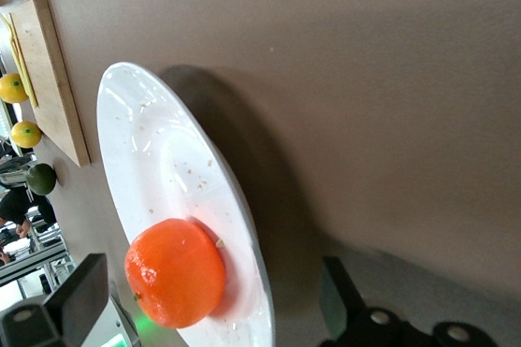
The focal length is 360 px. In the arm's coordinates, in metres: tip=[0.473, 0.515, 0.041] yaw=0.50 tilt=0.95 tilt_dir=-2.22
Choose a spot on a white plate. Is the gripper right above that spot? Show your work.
White plate: at (166, 172)
Spot straight below the gripper: (287, 222)
Error right in the image ≈ -0.118 m
Error up in the image ≈ -0.022 m (as if seen from straight overhead; perspective puts the point's pixel above the landing spot)
Image right, in the arm's axes = (cos(yaw), sin(yaw)) = (cos(0.50), sin(0.50)) = (0.878, 0.479)
Image up, in the arm's axes = (-sin(yaw), cos(yaw)) = (-0.479, 0.878)
Move = error right · image right + error up · image up = -0.118 · (0.878, 0.479) + (-0.022) · (-0.479, 0.878) = (-0.093, -0.076) m
Goal = tip + move = (0.473, 0.515) + (-0.093, -0.076) = (0.380, 0.439) m
Distance to move = √((-0.093)² + (-0.076)²) = 0.120 m
Lined up (within 0.02 m)? 0.120 ≥ 0.02, so no
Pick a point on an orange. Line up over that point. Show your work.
Orange: at (173, 264)
Spot straight below the gripper: (287, 222)
Error right in the image ≈ -0.057 m
Error up in the image ≈ -0.048 m
Image right, in the arm's axes = (cos(yaw), sin(yaw)) = (cos(0.50), sin(0.50)) = (0.878, 0.479)
Image up, in the arm's axes = (-sin(yaw), cos(yaw)) = (-0.479, 0.878)
Move = error right · image right + error up · image up = -0.057 · (0.878, 0.479) + (-0.048) · (-0.479, 0.878) = (-0.027, -0.069) m
Goal = tip + move = (0.473, 0.515) + (-0.027, -0.069) = (0.446, 0.446) m
Distance to move = √((-0.027)² + (-0.069)²) = 0.074 m
Lined up before the move (within 0.02 m)? 0.074 ≥ 0.02, so no
